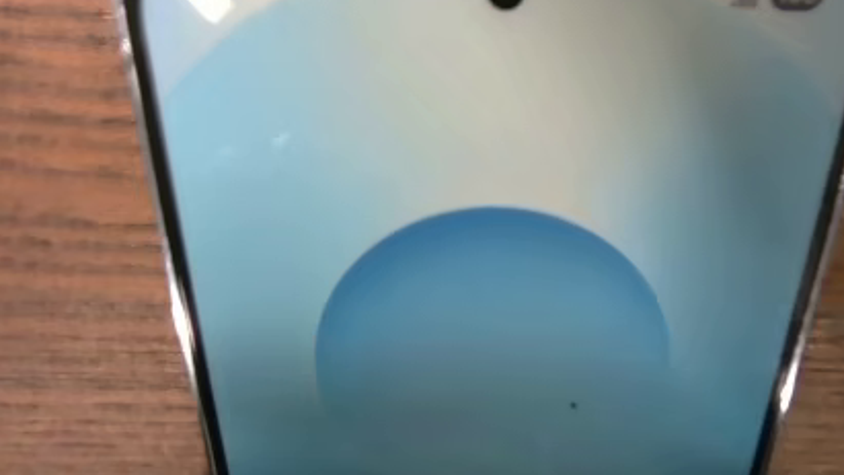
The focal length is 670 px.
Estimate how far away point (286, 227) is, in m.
0.067
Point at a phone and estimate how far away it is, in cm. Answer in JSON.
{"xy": [504, 124], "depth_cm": 6.3}
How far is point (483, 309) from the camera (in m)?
0.071
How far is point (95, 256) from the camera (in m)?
0.080
